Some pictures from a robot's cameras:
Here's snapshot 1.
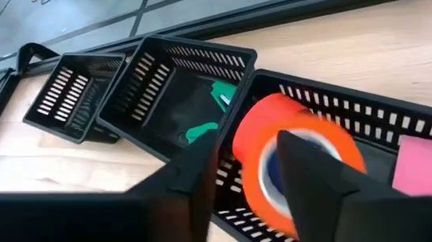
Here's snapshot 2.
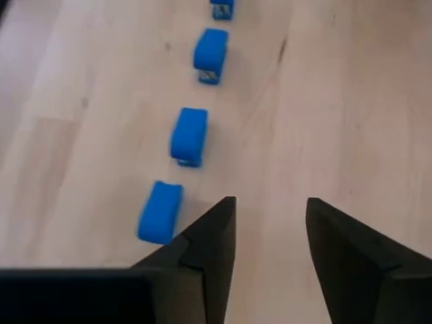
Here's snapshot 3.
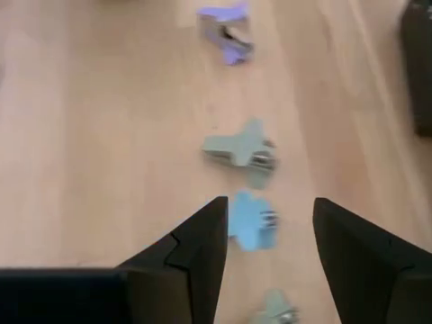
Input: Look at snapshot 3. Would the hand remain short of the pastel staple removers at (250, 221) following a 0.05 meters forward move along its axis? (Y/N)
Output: Y
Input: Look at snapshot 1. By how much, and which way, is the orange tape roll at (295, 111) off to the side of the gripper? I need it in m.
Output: 0.037 meters to the right or so.
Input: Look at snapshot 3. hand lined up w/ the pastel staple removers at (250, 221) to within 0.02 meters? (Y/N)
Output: N
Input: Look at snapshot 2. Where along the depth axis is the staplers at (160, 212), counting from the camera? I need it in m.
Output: 0.175 meters from the camera.
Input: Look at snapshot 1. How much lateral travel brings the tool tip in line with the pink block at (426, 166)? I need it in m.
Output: Estimate: 0.084 meters to the right.
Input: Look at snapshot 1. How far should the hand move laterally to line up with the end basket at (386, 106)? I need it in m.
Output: 0.084 meters to the right to line up with the end basket at (386, 106).
